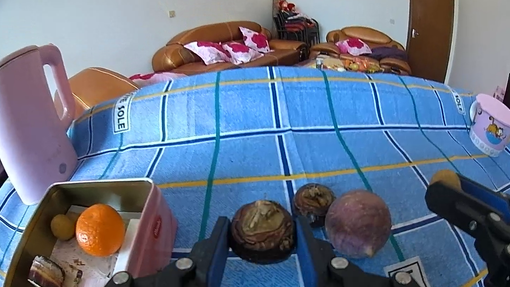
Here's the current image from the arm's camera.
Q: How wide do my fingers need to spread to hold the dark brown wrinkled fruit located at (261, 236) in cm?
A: 3.3
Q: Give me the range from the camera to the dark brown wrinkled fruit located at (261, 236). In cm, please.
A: 10.2
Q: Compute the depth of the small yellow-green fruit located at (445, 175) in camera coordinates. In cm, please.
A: 9.6
